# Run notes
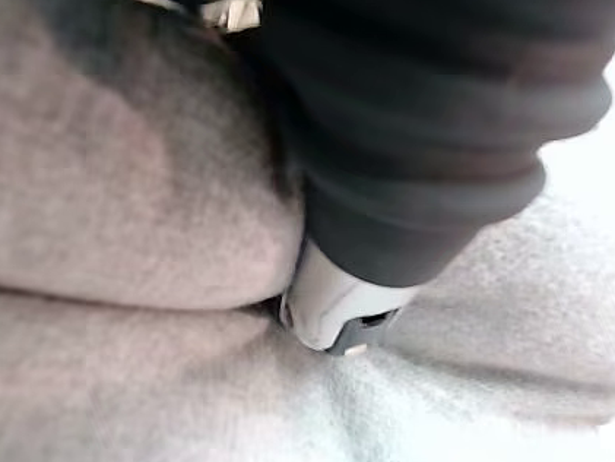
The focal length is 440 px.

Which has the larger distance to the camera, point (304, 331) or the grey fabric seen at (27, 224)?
point (304, 331)
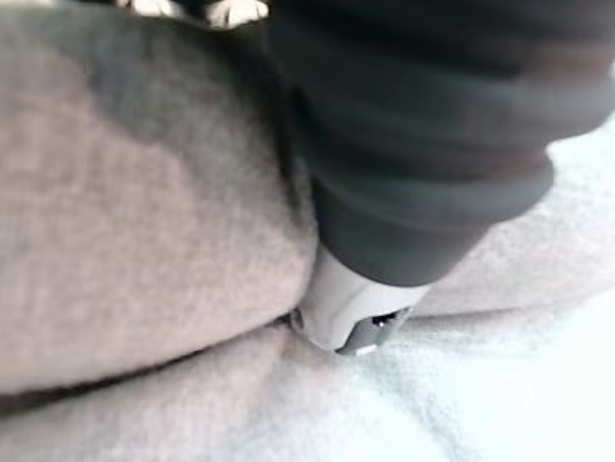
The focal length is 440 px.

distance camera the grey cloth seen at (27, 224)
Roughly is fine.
about 6cm
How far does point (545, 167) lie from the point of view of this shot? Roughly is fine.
about 7cm
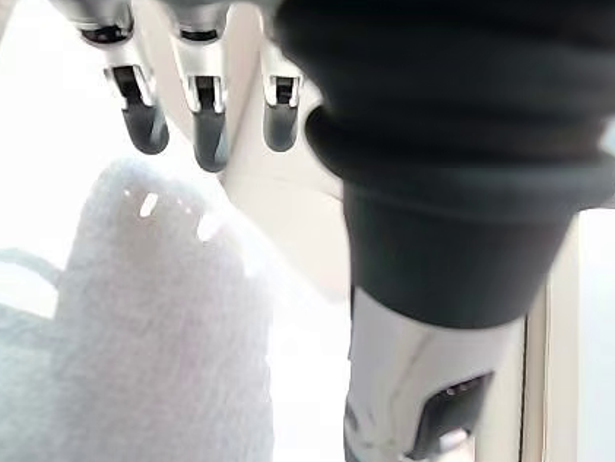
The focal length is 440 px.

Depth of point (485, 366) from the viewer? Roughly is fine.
about 7cm
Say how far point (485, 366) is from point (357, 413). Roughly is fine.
about 3cm
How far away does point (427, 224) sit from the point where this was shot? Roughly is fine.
about 6cm
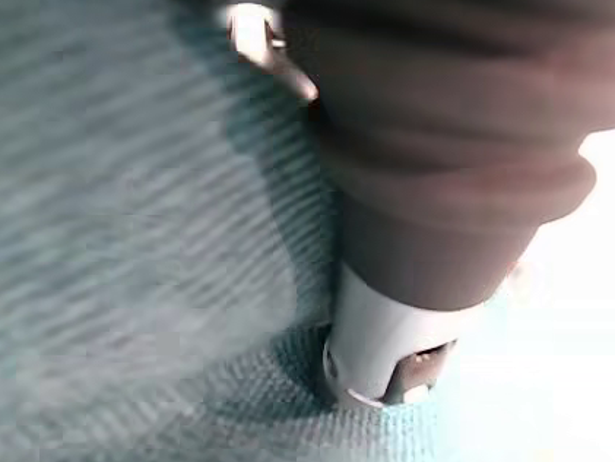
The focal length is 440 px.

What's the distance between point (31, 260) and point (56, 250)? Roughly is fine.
about 1cm
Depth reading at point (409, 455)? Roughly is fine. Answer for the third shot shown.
about 9cm
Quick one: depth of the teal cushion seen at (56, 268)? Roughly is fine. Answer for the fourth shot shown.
about 10cm
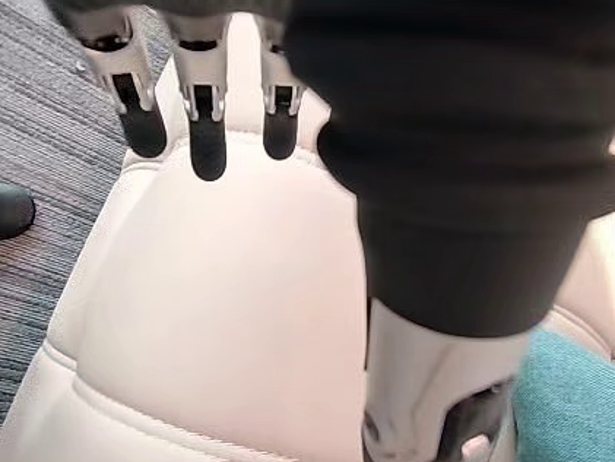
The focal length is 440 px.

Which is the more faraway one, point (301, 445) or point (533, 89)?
point (301, 445)
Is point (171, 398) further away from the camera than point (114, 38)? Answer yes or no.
yes
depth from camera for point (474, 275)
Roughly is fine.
about 6cm
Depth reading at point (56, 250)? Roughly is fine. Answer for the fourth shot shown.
about 10cm
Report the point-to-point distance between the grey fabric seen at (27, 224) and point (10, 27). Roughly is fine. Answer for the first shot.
about 3cm
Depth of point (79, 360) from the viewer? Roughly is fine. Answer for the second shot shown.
about 7cm
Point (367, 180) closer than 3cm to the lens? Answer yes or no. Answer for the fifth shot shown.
no
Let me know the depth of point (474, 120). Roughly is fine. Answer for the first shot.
about 6cm
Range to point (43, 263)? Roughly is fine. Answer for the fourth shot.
about 10cm
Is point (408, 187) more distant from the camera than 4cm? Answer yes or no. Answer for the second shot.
yes
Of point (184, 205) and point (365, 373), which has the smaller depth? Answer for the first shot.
point (184, 205)
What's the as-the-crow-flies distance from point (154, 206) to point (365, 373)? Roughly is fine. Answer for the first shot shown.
about 6cm
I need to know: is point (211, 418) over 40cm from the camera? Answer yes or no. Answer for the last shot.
no
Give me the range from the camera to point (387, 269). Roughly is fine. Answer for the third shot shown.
about 7cm
